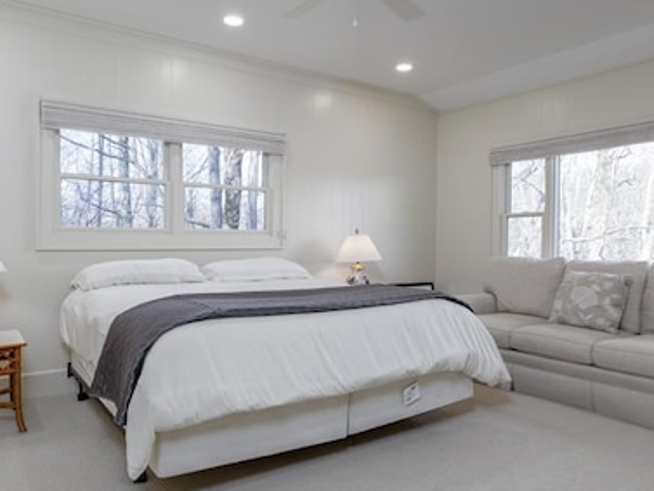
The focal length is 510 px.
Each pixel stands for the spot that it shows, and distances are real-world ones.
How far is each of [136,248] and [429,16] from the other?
9.23ft

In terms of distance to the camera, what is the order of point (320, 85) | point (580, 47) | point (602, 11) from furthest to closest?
point (320, 85)
point (580, 47)
point (602, 11)

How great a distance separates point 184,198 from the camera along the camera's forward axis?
4.37 meters

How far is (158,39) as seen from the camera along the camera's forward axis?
4.12m

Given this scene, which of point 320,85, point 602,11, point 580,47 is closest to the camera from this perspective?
point 602,11

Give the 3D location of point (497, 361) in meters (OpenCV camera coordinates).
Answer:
(1.04, 0.71, 3.08)

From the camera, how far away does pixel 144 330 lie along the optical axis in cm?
230

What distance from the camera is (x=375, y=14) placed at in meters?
3.61

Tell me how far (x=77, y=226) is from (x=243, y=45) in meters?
1.95

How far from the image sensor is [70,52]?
3.82 m

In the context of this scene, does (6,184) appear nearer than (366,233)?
Yes

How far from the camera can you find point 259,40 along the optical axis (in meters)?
4.17

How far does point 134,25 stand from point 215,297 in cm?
233

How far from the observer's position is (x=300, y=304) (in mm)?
2740

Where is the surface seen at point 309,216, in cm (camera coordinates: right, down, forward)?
(-16, -28, 499)

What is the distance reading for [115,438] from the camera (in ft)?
9.53

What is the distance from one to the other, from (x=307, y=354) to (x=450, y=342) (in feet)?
3.06

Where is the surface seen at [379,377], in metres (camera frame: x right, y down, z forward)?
(0.27, 0.67, 2.59)

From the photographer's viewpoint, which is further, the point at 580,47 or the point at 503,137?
the point at 503,137

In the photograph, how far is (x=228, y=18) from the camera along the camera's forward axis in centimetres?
376

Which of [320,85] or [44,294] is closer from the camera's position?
[44,294]

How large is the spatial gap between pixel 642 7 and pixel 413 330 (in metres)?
2.74

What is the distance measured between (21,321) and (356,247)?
2.76m
